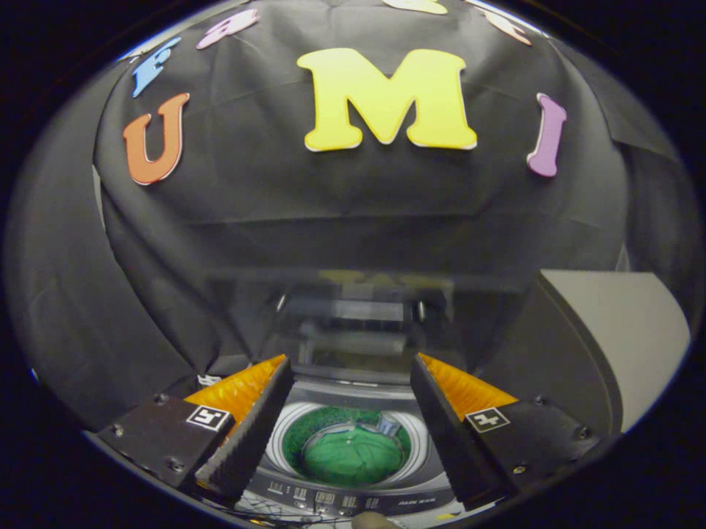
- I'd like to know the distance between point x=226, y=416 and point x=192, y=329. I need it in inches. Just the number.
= 38.2
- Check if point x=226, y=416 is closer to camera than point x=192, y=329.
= yes
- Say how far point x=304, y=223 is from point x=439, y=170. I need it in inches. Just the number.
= 13.2
